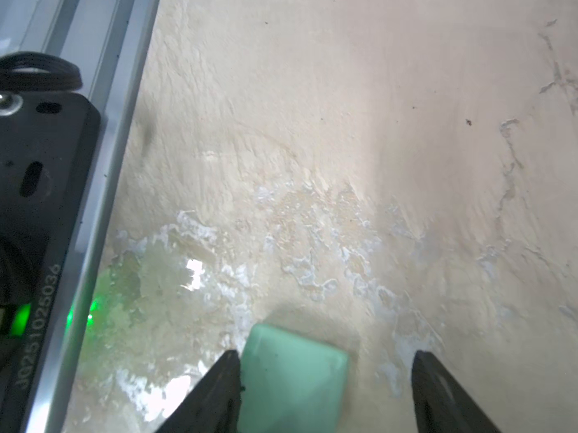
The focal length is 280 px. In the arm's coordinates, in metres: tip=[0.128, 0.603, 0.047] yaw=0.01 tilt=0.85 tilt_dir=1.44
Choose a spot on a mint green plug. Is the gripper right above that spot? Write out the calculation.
Mint green plug: pixel (294, 391)
Where the gripper would land: (327, 366)
Offset right in the picture: about -0.012 m
Offset up in the picture: about -0.007 m
Picture right, in the arm's axes = (cos(yaw), sin(yaw)) = (cos(0.01), sin(0.01)) = (1.000, 0.010)
Picture up, in the arm's axes = (-sin(yaw), cos(yaw)) = (-0.010, 1.000)
Move = offset right * picture right + offset up * picture up = -0.012 * (1.000, 0.010) + (-0.007) * (-0.010, 1.000) = (-0.012, -0.007) m
New position = tip + move = (0.128, 0.603) + (-0.012, -0.007) = (0.116, 0.596) m
Length of the move = sqrt((-0.012)^2 + (-0.007)^2) = 0.014 m
Lined up (within 0.02 m)? 0.014 < 0.02, so yes
